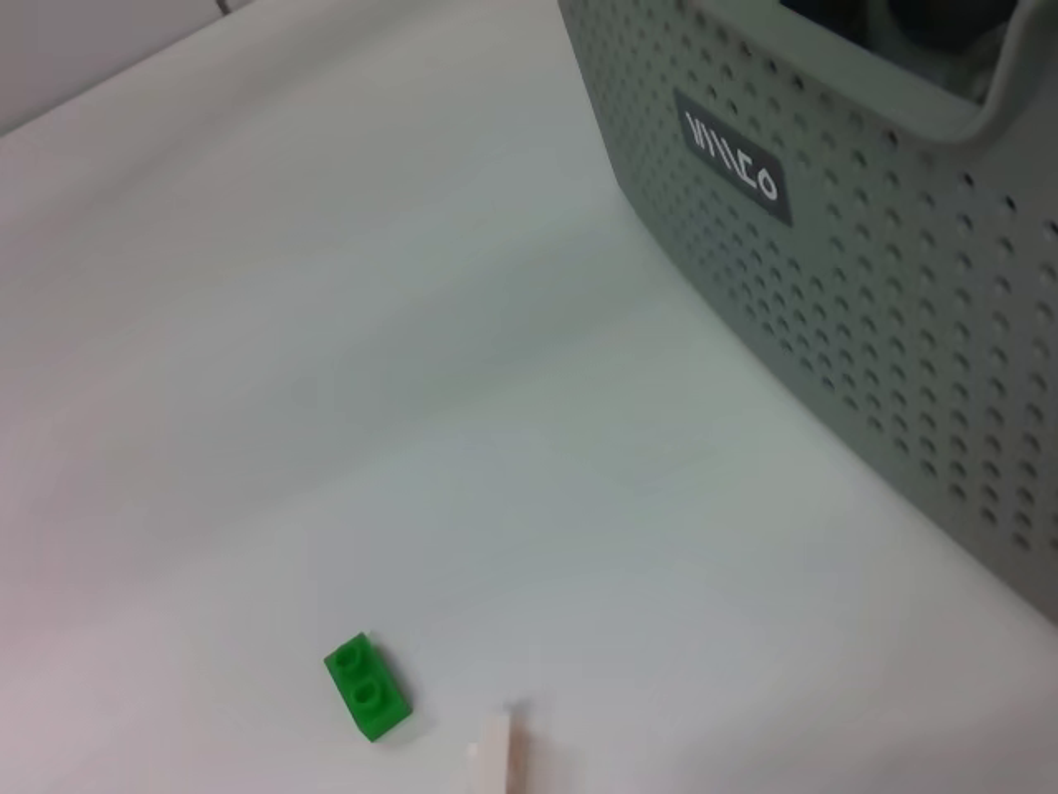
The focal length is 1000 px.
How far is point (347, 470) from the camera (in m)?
0.396
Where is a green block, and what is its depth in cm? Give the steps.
Location: (376, 703)
Endpoints: (343, 646), (391, 729)
Size in the image = √((391 - 343)² + (729 - 646)²) = 96 px
Actual size ≈ 3.3 cm
Distance from the camera = focal length × actual size / size in the image = 1000 × 3.3 / 96 = 34.4 cm
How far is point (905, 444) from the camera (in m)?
0.276
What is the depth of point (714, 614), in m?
0.308
